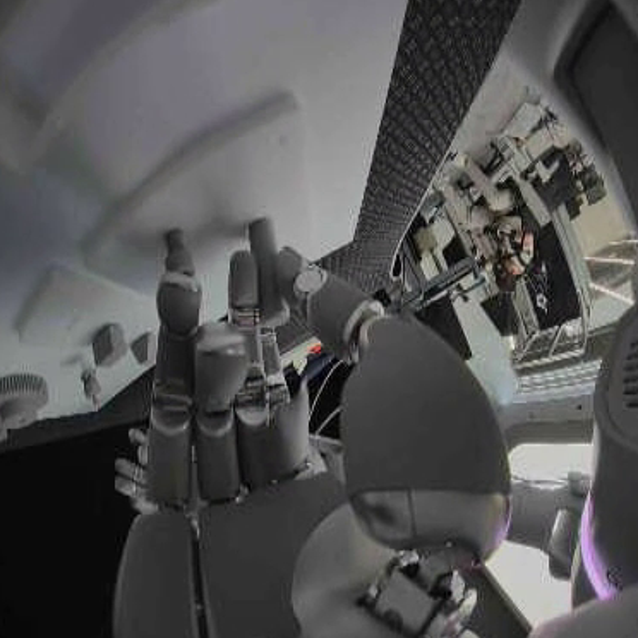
> How far away does the point at <366, 278> sit from the point where this was shot?
A: 0.163 meters
B: 0.263 meters
C: 0.422 meters
D: 0.102 meters
C
> The point at <386, 242> is how far from the camera?
A: 0.319 meters
B: 0.171 meters
C: 0.092 meters
D: 0.594 meters
A
> what is distance of the point at <194, 153> to the camera
A: 0.036 meters
B: 0.317 meters
C: 0.153 meters
D: 0.074 meters
D
> Camera-to-point at <307, 103> range?
A: 0.086 meters
B: 0.048 meters
A
> Measure how far the point at <386, 242> and the point at <366, 278> are from each other.
A: 0.057 meters
B: 0.107 meters
C: 0.201 meters
B
